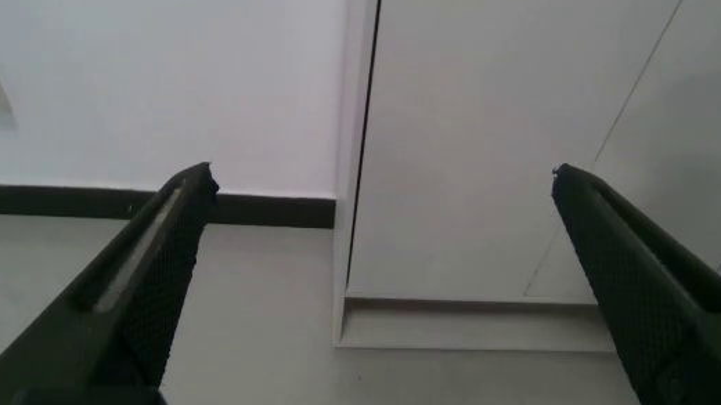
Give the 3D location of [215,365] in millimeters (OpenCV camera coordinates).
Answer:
(-197, 220, 597)

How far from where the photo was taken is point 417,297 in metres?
0.568

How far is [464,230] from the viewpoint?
486 millimetres

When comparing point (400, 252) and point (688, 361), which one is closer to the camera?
point (688, 361)

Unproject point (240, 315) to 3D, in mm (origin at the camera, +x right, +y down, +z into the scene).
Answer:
(-177, 166, 650)

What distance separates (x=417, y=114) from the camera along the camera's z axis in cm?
38.1

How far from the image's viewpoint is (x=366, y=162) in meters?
0.410

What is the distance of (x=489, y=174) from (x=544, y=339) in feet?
1.236

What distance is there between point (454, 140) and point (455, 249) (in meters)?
0.153

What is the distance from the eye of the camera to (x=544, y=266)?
54.3cm

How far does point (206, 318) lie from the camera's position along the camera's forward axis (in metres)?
0.641

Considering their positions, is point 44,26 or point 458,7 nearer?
point 458,7

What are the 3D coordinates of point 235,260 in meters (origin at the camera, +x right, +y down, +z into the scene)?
(-0.201, 0.093, 0.711)

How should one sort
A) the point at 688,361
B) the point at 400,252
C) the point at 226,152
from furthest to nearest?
the point at 226,152, the point at 400,252, the point at 688,361

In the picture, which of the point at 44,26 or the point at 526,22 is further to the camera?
the point at 44,26

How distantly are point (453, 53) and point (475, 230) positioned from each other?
0.210 metres

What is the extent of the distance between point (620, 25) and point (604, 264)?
31.6cm

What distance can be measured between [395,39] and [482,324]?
49.0 centimetres

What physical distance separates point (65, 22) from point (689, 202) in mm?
759

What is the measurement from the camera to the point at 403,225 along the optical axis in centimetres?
47.4

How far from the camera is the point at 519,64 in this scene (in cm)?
35.7

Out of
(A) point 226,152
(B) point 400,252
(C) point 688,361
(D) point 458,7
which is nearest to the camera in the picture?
(C) point 688,361

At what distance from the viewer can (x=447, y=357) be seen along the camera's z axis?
25.55 inches
